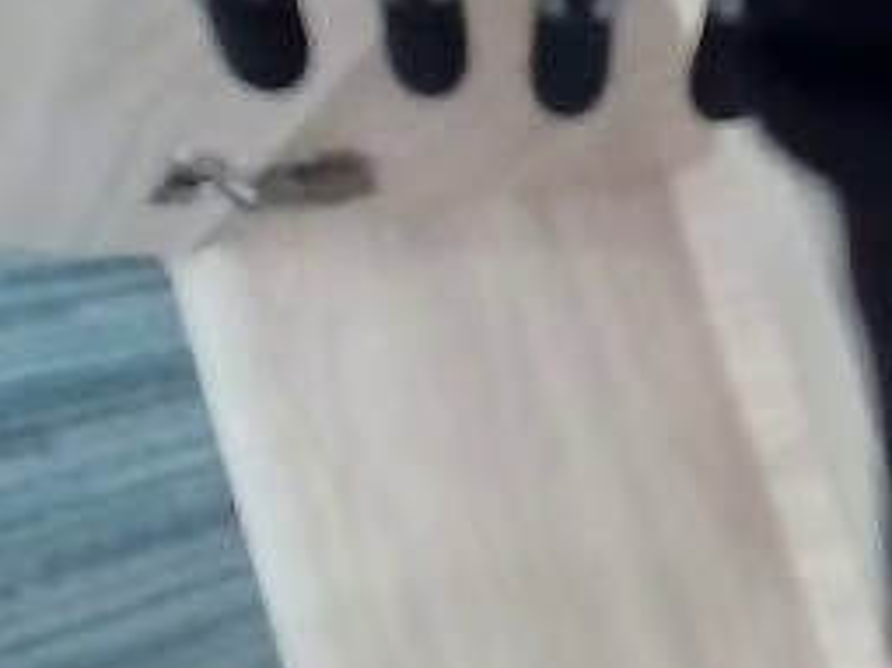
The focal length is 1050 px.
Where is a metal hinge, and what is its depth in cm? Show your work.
Location: (337, 176)
Opposite edges: (158, 183), (375, 178)
Span in pixels = sqrt((375 - 158)**2 + (183 - 178)**2) = 217 px
Physical span ~ 10.3 cm
Distance = focal length * physical span / span in pixels = 1050 * 10.3 / 217 = 49.8 cm
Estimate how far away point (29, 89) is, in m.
0.377
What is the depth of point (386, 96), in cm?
44.2
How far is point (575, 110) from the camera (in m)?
0.149
